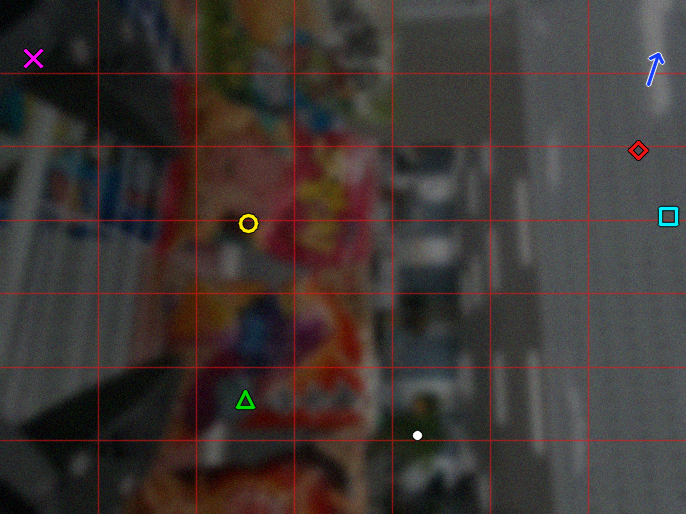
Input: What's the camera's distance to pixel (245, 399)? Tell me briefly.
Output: About 13.7 inches.
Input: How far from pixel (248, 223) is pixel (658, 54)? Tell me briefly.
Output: Straight line: 19.2 inches.
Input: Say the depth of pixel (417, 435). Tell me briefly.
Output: Estimated at 240.8 inches.
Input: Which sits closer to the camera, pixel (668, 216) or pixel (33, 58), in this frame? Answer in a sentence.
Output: Pixel (33, 58) sits closer.
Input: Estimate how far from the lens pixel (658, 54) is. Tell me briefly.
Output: Roughly 18.4 inches.
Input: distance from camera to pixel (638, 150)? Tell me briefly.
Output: Maybe 17.4 inches.
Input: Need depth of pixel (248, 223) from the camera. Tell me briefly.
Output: Somewhere near 14.9 inches.
